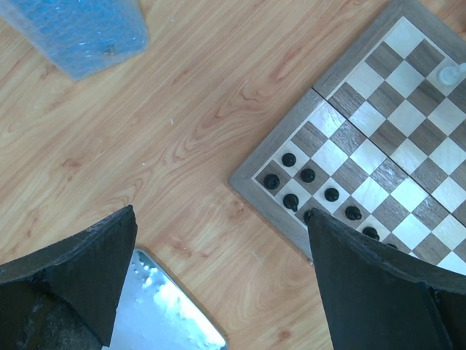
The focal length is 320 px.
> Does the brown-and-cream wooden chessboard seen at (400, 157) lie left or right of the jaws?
Right, judging by the image.
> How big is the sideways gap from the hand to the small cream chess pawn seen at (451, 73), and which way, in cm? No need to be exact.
Roughly 24 cm right for the small cream chess pawn seen at (451, 73).
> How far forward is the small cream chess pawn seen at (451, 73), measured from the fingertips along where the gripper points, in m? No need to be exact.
Roughly 0.21 m.
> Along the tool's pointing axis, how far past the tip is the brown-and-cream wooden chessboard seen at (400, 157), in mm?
Approximately 156 mm.
